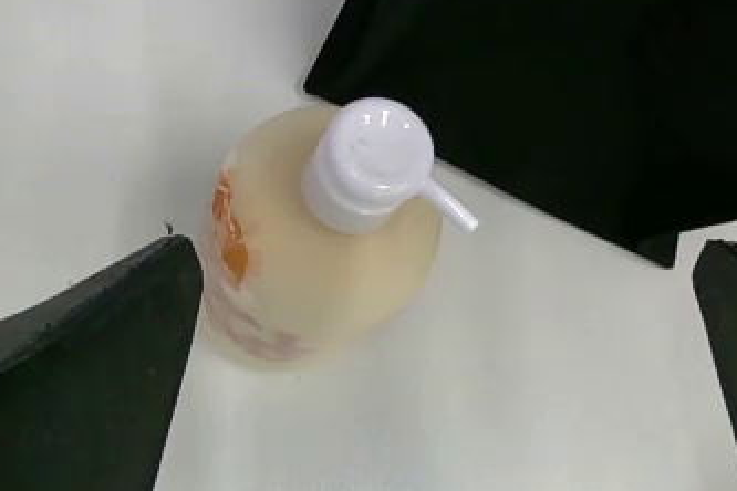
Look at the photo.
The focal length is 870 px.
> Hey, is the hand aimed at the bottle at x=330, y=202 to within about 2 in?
No
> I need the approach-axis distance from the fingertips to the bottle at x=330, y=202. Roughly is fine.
7 cm along the approach axis.
